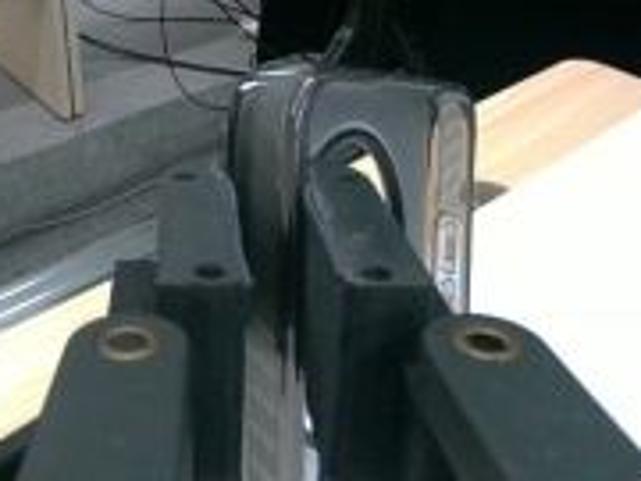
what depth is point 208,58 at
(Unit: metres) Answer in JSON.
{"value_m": 1.97}
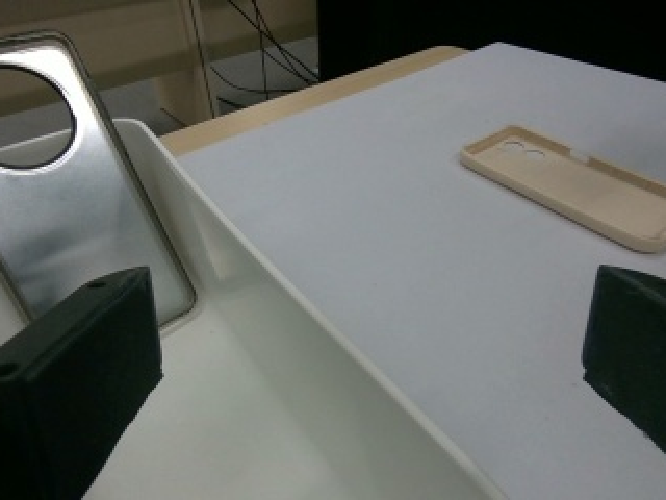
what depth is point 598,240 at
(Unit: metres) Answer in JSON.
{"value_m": 0.31}
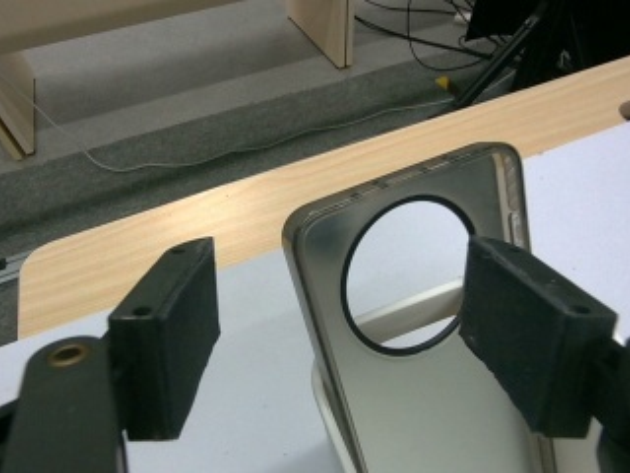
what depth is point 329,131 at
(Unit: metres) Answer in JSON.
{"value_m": 1.43}
